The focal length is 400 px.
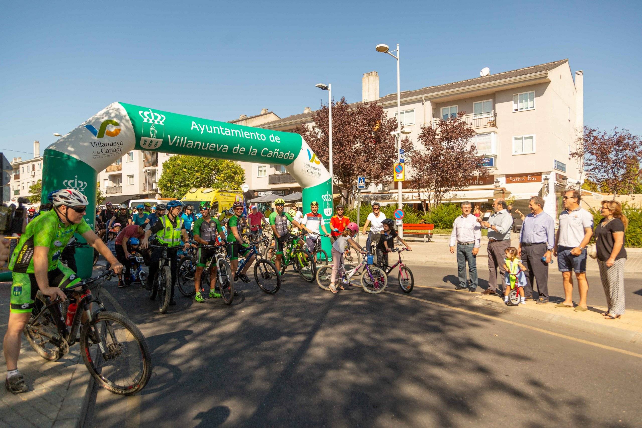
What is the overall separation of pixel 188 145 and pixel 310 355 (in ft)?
23.0

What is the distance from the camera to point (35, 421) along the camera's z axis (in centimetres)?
314

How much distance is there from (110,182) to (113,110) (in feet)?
186

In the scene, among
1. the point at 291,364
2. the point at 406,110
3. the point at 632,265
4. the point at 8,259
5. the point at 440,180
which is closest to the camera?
the point at 291,364

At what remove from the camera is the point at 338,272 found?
8.19 m

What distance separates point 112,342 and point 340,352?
2.42 meters

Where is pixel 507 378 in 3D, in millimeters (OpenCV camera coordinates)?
(1855, 1642, 3994)

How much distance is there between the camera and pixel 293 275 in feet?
33.3

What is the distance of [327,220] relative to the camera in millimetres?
12695

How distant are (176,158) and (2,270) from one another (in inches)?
1511

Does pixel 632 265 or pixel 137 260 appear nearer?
pixel 137 260

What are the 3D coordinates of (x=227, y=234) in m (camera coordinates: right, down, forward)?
(-1.88, 0.42, 8.05)

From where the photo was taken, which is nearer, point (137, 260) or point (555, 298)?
point (555, 298)

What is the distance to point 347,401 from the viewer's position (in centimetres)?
357

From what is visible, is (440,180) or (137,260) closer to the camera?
(137,260)

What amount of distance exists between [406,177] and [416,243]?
14381mm

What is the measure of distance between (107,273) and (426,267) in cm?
987

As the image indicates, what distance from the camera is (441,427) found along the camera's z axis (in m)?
3.14

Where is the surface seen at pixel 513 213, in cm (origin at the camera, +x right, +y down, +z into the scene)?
(1365, -2, 2841)

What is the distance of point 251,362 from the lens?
4453 mm

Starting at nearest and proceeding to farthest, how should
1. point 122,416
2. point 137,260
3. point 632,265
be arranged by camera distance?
point 122,416, point 137,260, point 632,265

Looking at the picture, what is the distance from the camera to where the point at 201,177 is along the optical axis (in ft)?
140

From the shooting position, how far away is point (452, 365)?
433cm
